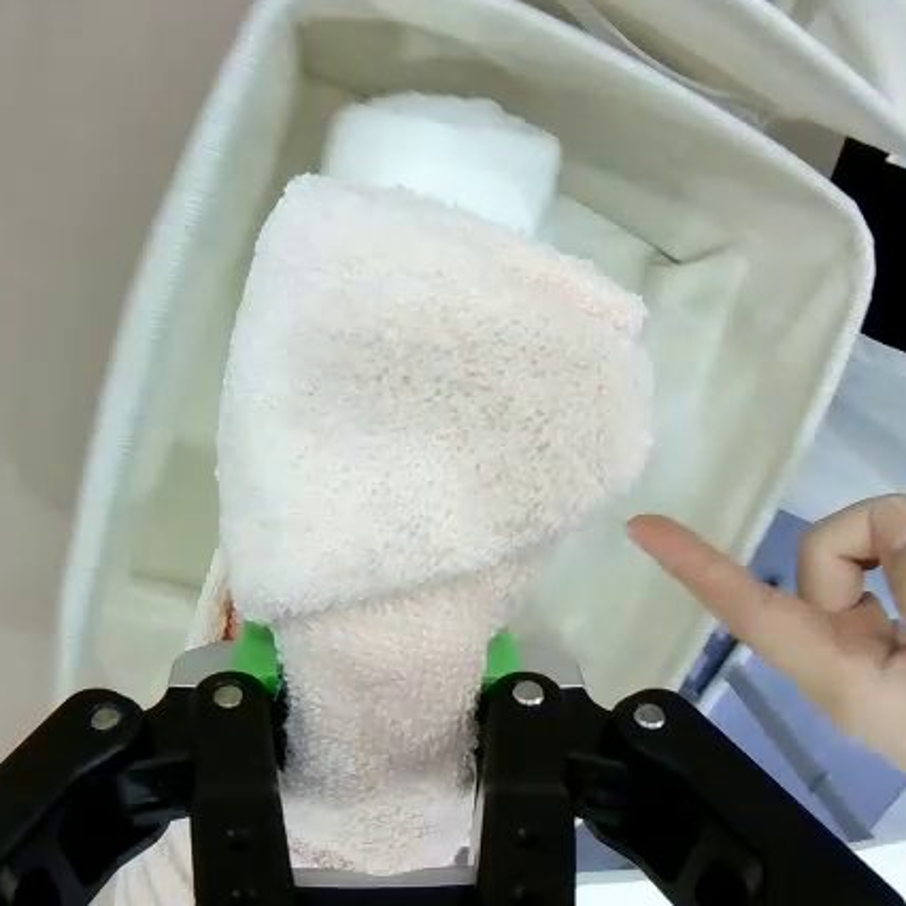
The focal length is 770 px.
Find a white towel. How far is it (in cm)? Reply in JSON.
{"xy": [443, 160], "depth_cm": 22.4}
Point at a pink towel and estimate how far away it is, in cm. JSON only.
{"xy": [432, 420], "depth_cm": 11.4}
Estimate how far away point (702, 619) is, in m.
0.281
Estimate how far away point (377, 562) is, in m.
0.113
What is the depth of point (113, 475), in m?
0.197
